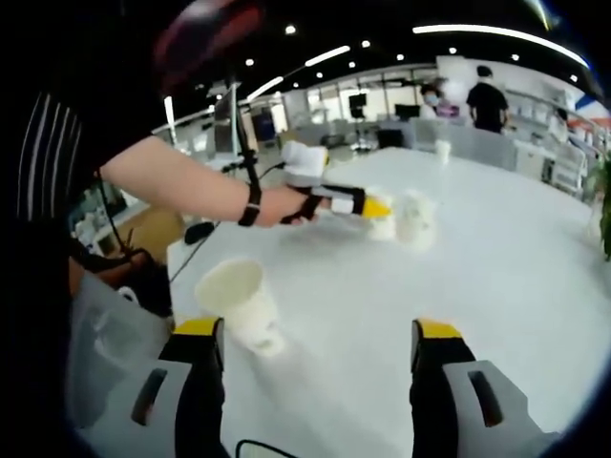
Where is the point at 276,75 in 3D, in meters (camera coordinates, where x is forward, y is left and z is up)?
(3.980, 1.010, 3.993)

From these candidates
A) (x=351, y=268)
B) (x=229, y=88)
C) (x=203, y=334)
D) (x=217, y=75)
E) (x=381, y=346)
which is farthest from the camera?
(x=217, y=75)

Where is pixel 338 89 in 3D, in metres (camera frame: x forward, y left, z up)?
(4.329, -0.588, 3.735)

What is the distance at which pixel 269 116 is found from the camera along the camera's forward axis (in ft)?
15.030

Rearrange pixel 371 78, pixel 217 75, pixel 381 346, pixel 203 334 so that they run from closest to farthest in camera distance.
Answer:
pixel 203 334 → pixel 381 346 → pixel 217 75 → pixel 371 78

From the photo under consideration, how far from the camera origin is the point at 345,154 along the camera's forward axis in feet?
13.988

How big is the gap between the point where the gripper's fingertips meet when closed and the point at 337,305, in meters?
0.131

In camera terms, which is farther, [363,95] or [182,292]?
[363,95]

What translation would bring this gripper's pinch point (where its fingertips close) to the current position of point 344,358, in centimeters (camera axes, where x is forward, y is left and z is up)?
(5.9, -1.9, -8.1)

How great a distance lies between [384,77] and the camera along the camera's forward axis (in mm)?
3816

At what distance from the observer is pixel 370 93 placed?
13.716 ft

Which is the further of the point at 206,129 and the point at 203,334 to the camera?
the point at 206,129

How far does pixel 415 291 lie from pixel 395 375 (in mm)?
120

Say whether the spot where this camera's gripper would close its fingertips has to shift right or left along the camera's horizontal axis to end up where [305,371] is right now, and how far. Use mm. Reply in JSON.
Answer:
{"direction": "left", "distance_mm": 23}

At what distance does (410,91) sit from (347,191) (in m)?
5.311

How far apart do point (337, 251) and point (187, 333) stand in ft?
0.955

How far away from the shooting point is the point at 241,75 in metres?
3.506

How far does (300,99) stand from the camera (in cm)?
452.4

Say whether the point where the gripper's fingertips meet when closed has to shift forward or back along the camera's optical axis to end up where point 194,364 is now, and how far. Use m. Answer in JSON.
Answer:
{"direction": "back", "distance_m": 0.070}

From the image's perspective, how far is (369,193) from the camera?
0.334 metres

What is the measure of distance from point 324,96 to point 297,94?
710 mm

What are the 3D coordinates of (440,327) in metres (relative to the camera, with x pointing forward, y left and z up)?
(0.086, -0.067, -0.052)

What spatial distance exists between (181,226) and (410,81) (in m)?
5.474

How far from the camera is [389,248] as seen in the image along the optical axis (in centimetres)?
32.8

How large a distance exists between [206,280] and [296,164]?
21.4 cm

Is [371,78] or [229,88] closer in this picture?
[229,88]

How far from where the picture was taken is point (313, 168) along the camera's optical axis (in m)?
0.307
